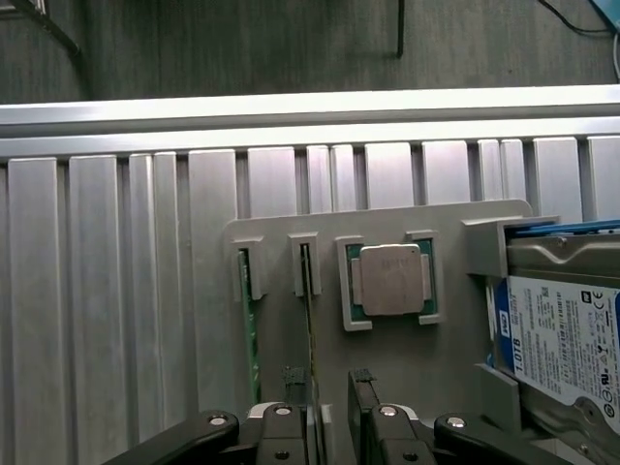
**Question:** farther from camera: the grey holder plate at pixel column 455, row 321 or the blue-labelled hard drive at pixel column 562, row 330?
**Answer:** the grey holder plate

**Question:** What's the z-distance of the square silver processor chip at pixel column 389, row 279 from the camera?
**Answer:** 9.3 inches

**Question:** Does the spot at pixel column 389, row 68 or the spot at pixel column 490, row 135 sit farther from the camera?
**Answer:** the spot at pixel column 389, row 68

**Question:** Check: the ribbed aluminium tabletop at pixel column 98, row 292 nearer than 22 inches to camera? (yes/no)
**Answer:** yes

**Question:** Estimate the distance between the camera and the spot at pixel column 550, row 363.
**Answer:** 7.4 inches

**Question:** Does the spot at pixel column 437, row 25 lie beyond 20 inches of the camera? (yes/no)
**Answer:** yes

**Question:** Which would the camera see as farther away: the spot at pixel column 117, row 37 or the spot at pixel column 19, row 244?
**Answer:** the spot at pixel column 117, row 37

